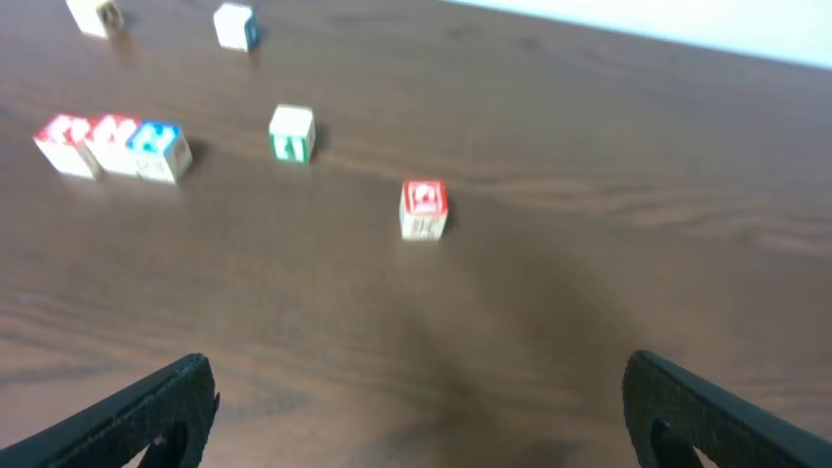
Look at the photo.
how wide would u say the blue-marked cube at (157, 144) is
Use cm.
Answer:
3.7
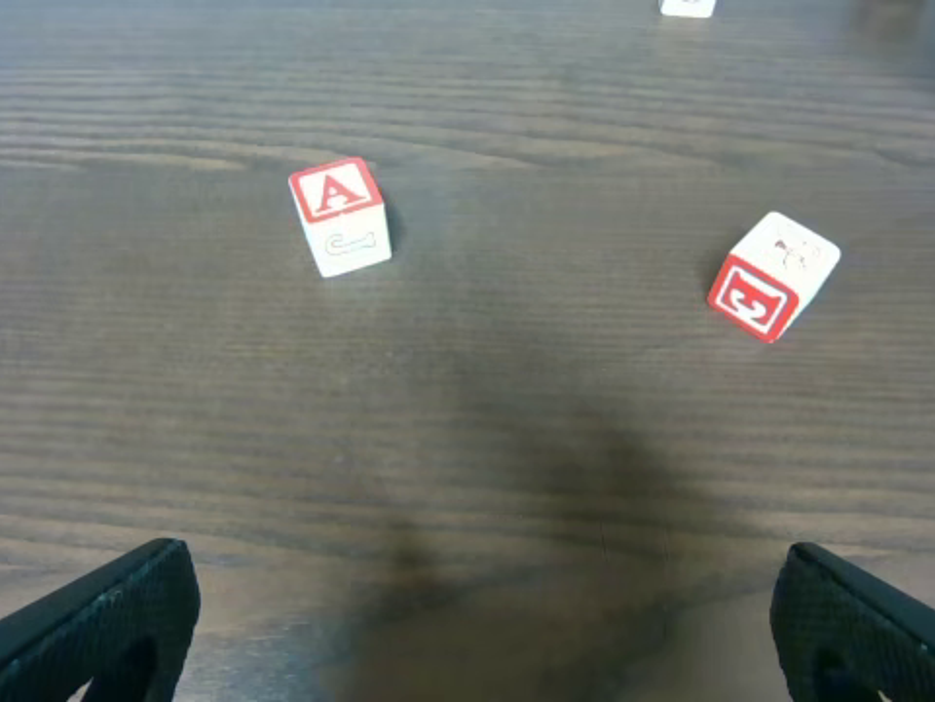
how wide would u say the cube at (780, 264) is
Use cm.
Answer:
3.1
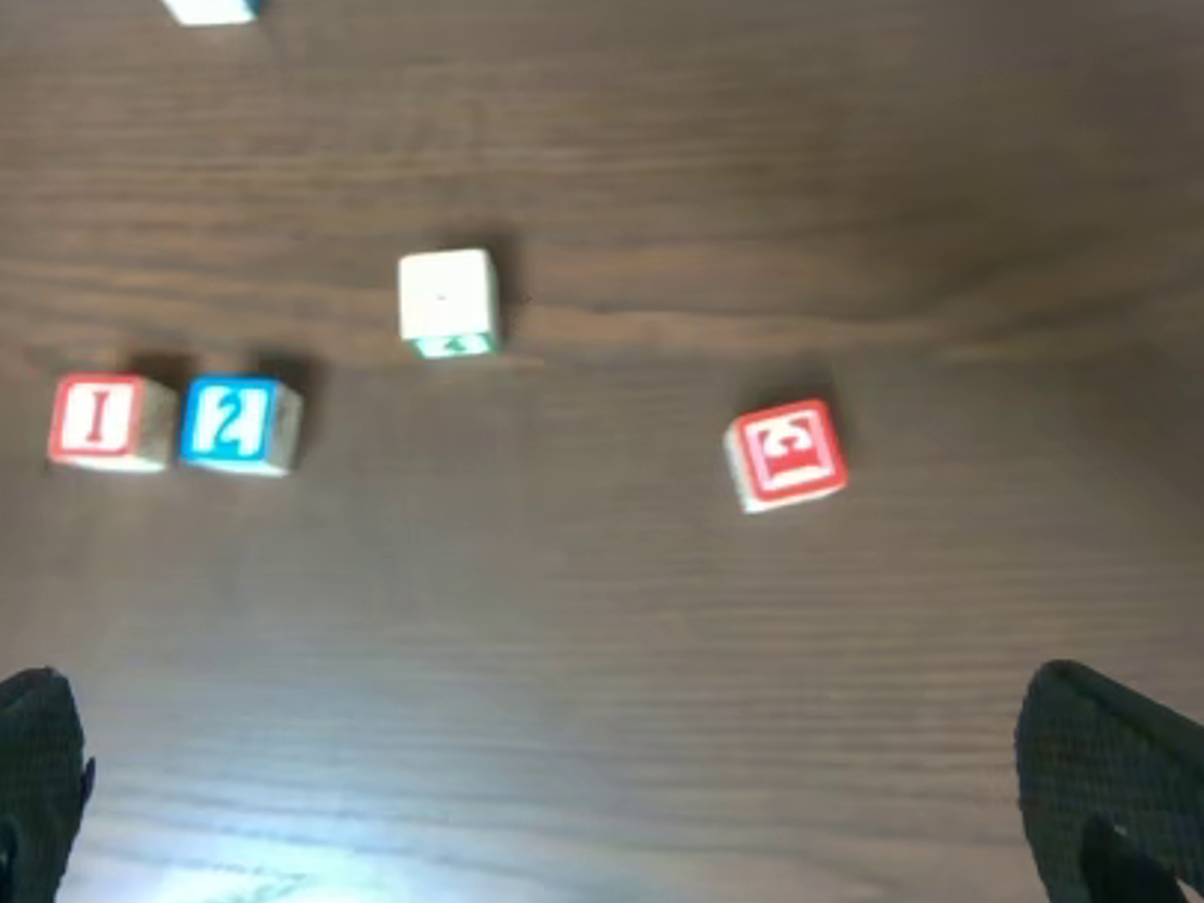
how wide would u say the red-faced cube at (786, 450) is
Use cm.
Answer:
3.5
